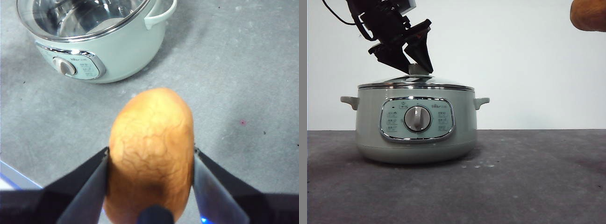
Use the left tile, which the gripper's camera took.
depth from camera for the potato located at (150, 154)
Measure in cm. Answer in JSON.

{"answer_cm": 9.8}

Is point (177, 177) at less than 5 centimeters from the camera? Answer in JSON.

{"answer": false}

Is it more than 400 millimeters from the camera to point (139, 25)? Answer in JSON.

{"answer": false}

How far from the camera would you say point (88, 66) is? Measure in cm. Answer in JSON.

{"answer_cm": 34.8}

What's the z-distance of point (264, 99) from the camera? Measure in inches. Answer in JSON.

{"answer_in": 14.6}

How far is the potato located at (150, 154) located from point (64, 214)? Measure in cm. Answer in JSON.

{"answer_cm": 4.2}

